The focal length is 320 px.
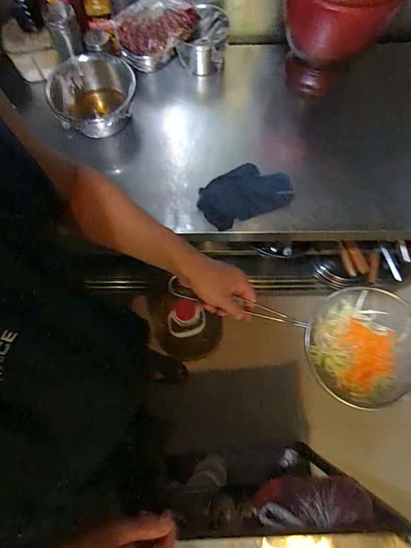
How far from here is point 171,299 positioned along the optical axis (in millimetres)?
1251

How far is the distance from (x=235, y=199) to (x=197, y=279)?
1.140ft

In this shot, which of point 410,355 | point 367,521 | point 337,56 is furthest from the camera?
point 337,56

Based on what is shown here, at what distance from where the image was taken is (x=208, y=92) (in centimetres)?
89.2

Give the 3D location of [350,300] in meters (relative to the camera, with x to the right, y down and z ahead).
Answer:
(0.241, 0.045, 0.542)

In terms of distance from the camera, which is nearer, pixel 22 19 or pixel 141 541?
pixel 141 541

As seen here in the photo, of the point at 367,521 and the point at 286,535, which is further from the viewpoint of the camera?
the point at 367,521

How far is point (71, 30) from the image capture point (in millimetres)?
784

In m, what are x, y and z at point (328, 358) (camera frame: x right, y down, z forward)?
(0.199, 0.138, 0.523)

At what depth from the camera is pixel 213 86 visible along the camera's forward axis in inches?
35.11

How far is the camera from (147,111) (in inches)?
34.42

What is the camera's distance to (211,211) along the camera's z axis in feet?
2.483

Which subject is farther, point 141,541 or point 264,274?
point 264,274

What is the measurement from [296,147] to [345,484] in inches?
32.34

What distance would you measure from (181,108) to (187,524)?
3.487ft

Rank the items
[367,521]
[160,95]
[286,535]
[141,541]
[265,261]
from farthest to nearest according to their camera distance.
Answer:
[265,261], [160,95], [367,521], [286,535], [141,541]

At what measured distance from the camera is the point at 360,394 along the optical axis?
52.2 cm

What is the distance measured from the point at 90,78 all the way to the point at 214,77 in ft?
1.063

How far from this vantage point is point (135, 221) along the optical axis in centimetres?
46.1

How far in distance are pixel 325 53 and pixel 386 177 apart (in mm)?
323

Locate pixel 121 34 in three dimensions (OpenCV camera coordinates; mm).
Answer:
(-202, -571, 789)

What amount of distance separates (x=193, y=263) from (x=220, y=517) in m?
0.687

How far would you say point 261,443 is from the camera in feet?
4.175
